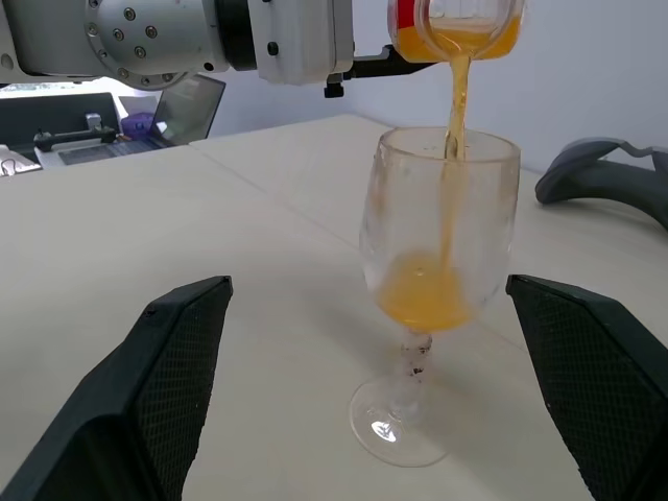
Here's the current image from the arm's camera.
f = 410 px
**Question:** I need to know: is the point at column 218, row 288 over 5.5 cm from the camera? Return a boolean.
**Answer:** true

